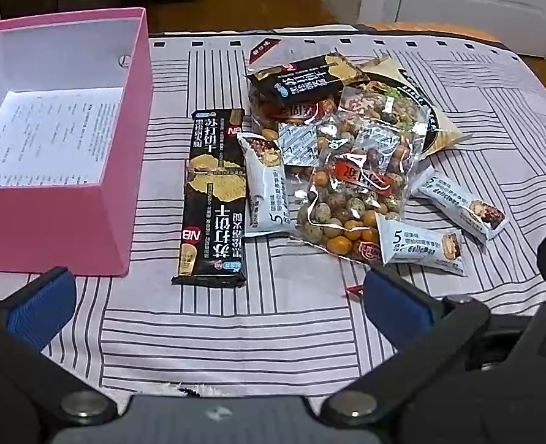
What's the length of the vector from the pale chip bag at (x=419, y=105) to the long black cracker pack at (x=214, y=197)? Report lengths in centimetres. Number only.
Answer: 24.6
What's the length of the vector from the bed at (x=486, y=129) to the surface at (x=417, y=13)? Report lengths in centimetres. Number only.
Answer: 112.8
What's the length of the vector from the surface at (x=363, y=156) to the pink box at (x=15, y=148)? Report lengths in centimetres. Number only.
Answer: 36.8
